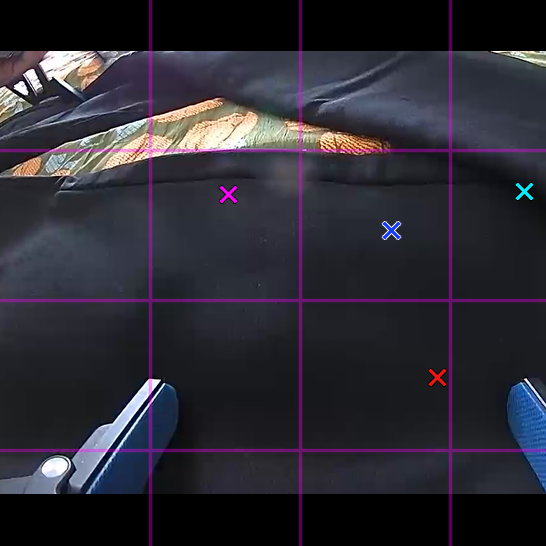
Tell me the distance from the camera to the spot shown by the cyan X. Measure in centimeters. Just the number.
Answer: 12.4
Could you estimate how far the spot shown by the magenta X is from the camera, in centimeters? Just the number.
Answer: 15.2
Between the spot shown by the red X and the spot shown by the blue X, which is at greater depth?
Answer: spot shown by the blue X
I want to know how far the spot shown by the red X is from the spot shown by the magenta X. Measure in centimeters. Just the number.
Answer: 10.3
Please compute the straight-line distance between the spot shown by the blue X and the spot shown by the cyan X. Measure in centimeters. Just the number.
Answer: 5.9
